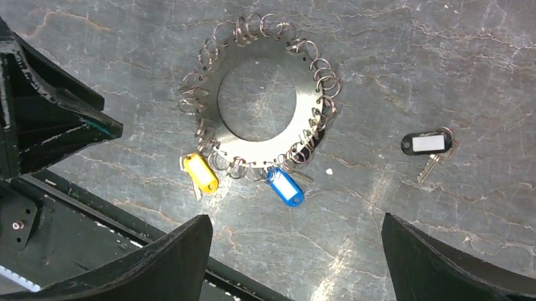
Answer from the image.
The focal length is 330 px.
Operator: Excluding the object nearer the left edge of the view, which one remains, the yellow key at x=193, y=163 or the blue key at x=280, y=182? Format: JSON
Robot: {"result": "the blue key"}
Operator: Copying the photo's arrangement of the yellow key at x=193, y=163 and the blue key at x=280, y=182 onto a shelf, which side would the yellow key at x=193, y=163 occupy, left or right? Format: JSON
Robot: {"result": "left"}
